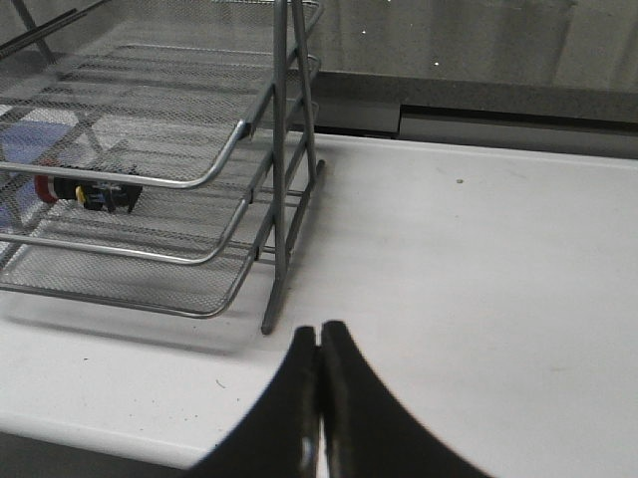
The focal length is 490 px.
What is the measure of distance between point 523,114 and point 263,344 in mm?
445

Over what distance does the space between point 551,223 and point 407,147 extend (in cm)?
21.1

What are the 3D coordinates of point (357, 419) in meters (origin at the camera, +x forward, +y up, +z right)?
(0.074, -0.029, 0.006)

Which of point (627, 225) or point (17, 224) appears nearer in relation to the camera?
point (17, 224)

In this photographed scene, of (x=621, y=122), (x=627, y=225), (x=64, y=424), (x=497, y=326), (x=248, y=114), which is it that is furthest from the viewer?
(x=621, y=122)

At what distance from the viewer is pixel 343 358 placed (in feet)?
0.307

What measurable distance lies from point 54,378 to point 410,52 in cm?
58.1

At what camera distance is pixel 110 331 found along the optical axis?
43.6cm

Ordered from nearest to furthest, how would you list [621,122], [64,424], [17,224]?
[64,424], [17,224], [621,122]

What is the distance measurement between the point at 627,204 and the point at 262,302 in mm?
436

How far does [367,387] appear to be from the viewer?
83 mm

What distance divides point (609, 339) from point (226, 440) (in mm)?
450

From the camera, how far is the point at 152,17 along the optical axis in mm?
594

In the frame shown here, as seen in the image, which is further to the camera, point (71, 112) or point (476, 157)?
point (476, 157)

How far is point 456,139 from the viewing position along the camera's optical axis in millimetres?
678

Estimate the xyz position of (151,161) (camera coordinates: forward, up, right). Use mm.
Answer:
(354, 47, -119)

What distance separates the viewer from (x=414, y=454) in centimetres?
6.4

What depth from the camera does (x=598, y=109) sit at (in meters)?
0.603

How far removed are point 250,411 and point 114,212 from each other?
0.373 m

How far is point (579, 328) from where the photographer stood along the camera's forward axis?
0.436m

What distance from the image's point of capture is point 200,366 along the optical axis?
0.406 meters

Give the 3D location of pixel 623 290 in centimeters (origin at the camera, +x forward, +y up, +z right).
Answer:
(47.1, -6.0, 29.2)

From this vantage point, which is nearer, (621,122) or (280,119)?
(280,119)
